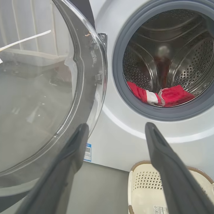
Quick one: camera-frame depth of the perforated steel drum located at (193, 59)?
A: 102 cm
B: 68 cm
B
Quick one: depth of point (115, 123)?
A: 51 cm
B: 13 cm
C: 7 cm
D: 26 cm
A
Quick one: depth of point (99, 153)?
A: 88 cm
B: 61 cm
B
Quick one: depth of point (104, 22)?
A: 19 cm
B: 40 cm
B
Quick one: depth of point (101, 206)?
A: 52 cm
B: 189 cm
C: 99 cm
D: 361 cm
A
